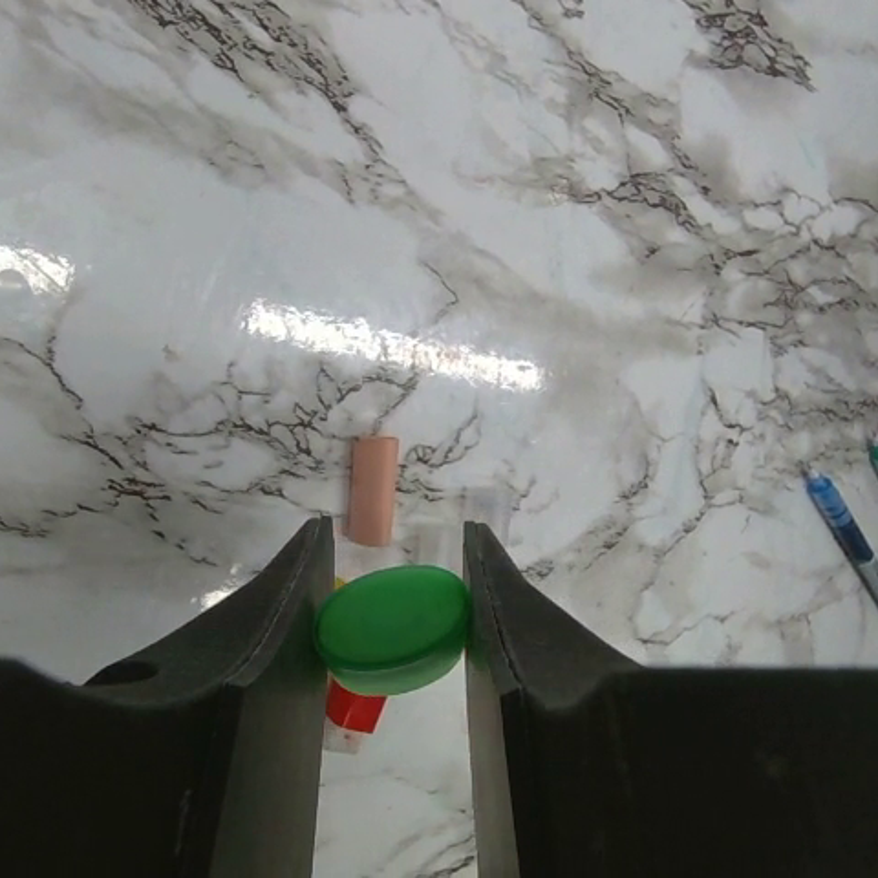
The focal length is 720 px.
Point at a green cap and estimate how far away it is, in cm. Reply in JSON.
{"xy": [394, 630], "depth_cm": 12.0}
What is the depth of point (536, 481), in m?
0.236
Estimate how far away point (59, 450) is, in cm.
16.6
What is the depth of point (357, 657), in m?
0.117
